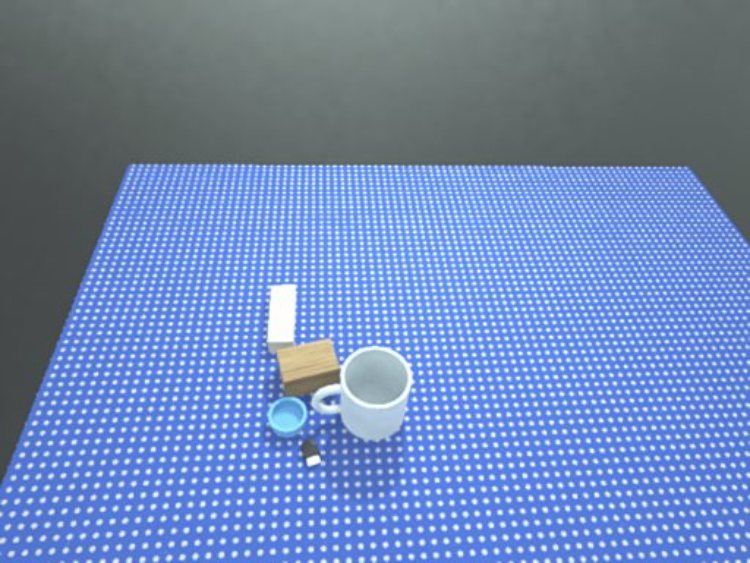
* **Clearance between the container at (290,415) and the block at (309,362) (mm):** 8 mm
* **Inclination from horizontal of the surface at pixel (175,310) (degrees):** 0 degrees
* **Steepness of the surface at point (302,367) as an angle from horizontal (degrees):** 0 degrees
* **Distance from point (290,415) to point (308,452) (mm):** 57 mm
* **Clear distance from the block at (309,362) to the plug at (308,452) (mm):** 66 mm
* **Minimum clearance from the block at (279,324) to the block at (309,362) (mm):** 20 mm
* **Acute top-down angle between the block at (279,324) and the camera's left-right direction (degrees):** 86 degrees
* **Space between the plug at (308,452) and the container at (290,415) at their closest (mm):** 14 mm
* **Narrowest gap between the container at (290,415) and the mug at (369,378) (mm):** 14 mm
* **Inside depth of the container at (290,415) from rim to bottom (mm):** 15 mm
